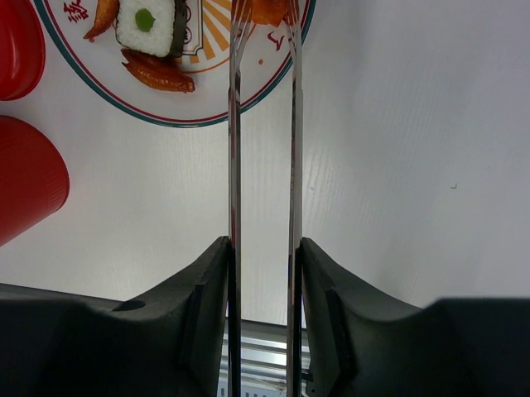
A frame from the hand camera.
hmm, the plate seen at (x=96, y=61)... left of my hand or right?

Left

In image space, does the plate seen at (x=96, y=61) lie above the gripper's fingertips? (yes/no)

Yes

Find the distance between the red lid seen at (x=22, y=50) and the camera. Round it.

25 cm

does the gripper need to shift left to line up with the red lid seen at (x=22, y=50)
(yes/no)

Yes

